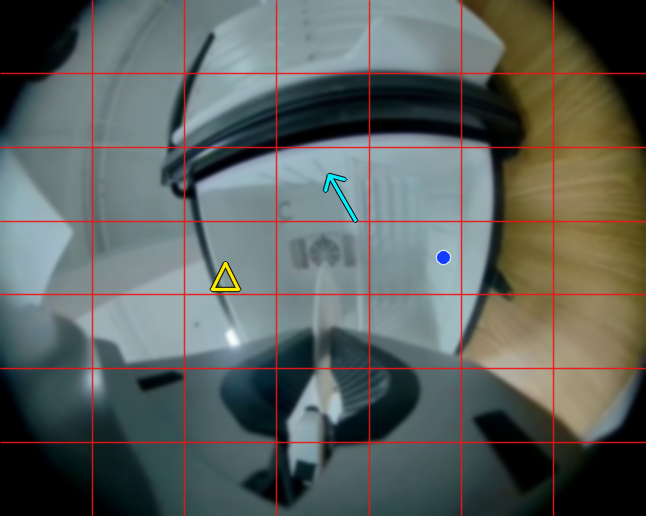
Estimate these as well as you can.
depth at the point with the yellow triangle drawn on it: 243 mm
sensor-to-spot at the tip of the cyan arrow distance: 260 mm
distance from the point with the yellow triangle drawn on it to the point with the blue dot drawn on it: 413 mm
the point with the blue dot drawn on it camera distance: 256 mm
